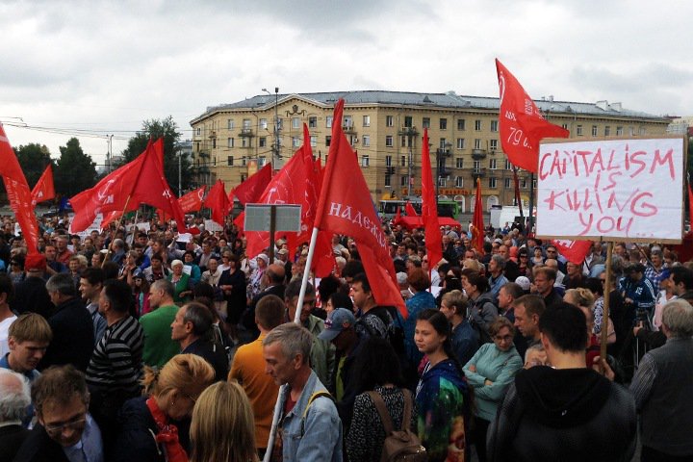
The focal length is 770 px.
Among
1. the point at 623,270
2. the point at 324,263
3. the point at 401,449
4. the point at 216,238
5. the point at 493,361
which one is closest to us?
the point at 401,449

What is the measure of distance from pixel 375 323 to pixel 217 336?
4.05ft

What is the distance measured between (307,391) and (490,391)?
2082mm

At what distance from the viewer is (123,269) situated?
1197 cm

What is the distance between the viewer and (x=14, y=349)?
4.55 meters

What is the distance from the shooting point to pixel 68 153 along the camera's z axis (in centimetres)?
7694

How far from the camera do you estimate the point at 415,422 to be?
15.0ft

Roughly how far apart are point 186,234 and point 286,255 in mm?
5363

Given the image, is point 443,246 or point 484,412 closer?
point 484,412

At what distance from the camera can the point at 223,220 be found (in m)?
25.6

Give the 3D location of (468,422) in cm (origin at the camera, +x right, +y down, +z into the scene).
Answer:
(77, 121, 484)

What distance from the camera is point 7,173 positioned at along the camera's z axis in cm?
828

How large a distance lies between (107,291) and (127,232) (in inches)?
646

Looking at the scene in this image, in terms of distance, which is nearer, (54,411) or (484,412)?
(54,411)

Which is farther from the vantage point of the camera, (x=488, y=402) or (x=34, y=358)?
(x=488, y=402)

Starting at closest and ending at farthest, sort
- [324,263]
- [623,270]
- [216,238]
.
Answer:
[324,263] < [623,270] < [216,238]

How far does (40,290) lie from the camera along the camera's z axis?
761 cm

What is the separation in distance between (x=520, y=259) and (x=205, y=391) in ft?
36.1

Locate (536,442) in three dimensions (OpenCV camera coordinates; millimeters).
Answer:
(857, 952, 3447)

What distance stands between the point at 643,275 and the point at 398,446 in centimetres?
826

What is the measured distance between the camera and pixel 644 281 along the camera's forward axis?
10758 millimetres

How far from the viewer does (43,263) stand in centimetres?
816

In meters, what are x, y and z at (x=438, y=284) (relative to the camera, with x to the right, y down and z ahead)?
(1.40, 0.81, 11.63)
